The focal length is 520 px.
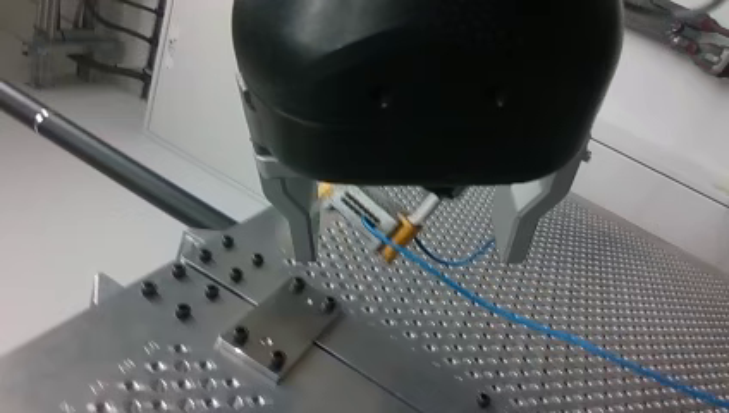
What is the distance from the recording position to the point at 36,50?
1.828 meters

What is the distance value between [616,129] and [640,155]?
16.4 cm

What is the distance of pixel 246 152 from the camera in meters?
1.755

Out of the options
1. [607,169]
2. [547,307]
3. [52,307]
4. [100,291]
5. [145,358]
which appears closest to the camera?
[145,358]

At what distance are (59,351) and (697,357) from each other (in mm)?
641

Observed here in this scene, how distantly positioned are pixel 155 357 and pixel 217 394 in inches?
1.76

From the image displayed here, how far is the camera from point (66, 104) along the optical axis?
1863 millimetres

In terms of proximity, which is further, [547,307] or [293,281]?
[547,307]

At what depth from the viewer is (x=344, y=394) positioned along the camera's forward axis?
0.350 metres

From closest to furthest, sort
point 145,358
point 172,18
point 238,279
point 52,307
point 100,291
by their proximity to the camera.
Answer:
point 145,358, point 100,291, point 238,279, point 52,307, point 172,18

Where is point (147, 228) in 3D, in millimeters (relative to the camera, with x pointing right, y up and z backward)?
(-633, -15, -1485)

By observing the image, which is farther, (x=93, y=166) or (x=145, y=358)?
(x=93, y=166)

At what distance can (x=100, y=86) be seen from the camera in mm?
2066

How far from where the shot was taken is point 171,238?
1.487 m

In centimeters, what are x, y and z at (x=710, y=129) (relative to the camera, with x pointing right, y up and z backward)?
(92.9, 25.3, -142.8)

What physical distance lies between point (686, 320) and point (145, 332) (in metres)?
0.658

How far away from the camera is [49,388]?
0.899 ft

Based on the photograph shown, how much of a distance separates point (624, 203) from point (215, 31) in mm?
1306

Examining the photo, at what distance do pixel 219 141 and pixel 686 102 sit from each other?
142.5cm

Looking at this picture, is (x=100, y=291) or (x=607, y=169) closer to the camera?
(x=100, y=291)

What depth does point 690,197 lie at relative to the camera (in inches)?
51.96

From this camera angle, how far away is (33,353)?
0.287 meters

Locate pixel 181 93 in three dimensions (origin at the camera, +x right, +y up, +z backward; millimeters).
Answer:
(-642, 439, -1782)
